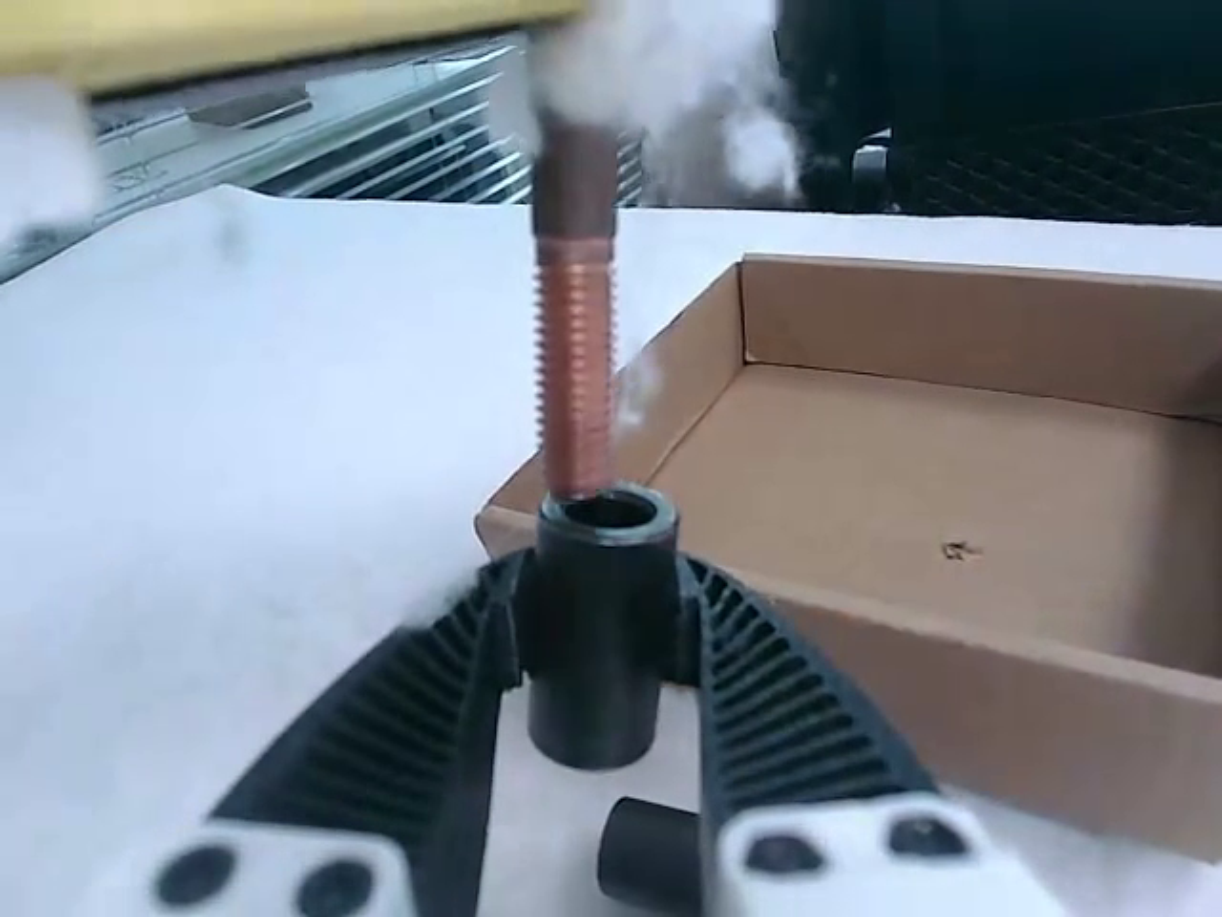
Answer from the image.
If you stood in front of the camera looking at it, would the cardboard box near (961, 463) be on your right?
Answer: No
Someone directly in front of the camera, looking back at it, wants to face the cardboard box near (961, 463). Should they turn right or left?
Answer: Left
